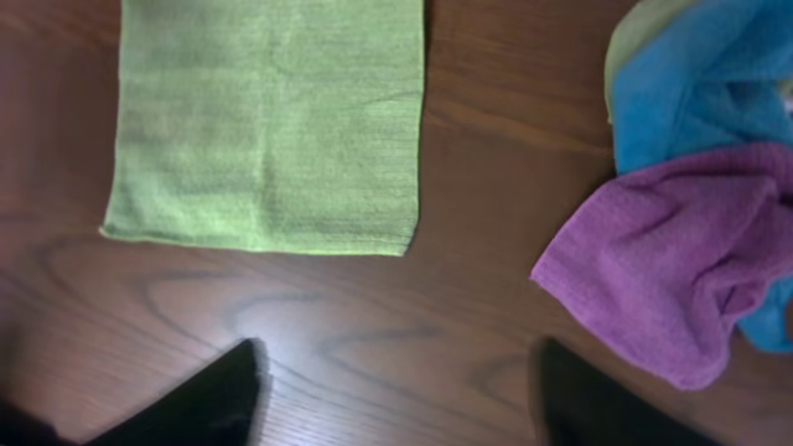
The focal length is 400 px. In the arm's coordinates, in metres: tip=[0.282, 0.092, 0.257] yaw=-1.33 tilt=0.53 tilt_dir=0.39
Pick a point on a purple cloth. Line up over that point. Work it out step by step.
Purple cloth: pixel (659, 265)
Going straight down, the gripper lands at: (420, 287)
Error right in the picture ≈ 0.177 m
Error up in the picture ≈ 0.021 m
Picture right, in the arm's axes = (cos(yaw), sin(yaw)) = (cos(-1.33), sin(-1.33)) = (0.238, -0.971)
Picture up, in the arm's axes = (-sin(yaw), cos(yaw)) = (0.971, 0.238)
Move = error right · picture right + error up · picture up = 0.177 · (0.238, -0.971) + 0.021 · (0.971, 0.238) = (0.063, -0.167) m
Goal = tip + move = (0.282, 0.092) + (0.063, -0.167) = (0.345, -0.075) m
Length of the move = √(0.063² + (-0.167)²) = 0.178 m
Lined up already (within 0.02 m)? 0.178 ≥ 0.02, so no
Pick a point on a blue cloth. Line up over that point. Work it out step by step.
Blue cloth: pixel (698, 99)
Going straight down, the gripper lands at: (420, 287)
Error right in the picture ≈ 0.212 m
Error up in the picture ≈ 0.147 m
Picture right, in the arm's axes = (cos(yaw), sin(yaw)) = (cos(-1.33), sin(-1.33)) = (0.238, -0.971)
Picture up, in the arm's axes = (-sin(yaw), cos(yaw)) = (0.971, 0.238)
Move = error right · picture right + error up · picture up = 0.212 · (0.238, -0.971) + 0.147 · (0.971, 0.238) = (0.193, -0.171) m
Goal = tip + move = (0.282, 0.092) + (0.193, -0.171) = (0.475, -0.079) m
Length of the move = √(0.193² + (-0.171)²) = 0.258 m
Lined up already (within 0.02 m)? 0.258 ≥ 0.02, so no
